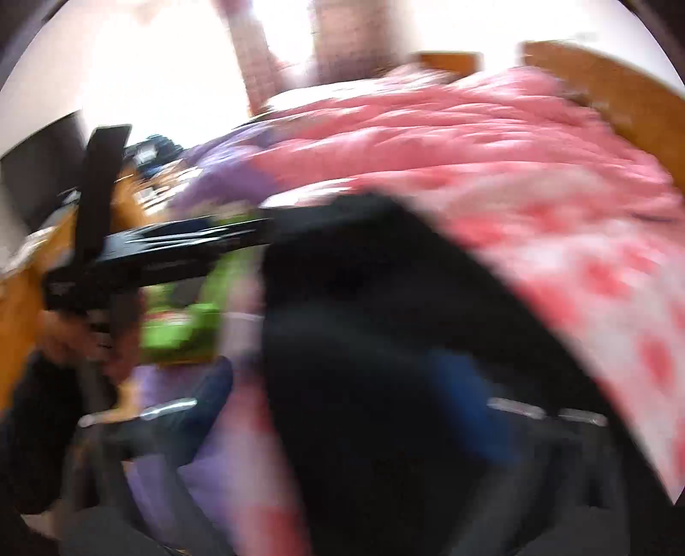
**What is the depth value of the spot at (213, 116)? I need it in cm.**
288.3

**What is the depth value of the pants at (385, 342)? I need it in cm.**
16.3

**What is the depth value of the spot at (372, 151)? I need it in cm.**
45.0

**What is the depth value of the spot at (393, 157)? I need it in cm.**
44.6

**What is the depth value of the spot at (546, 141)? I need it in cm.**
41.9

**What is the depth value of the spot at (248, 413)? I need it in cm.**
16.0

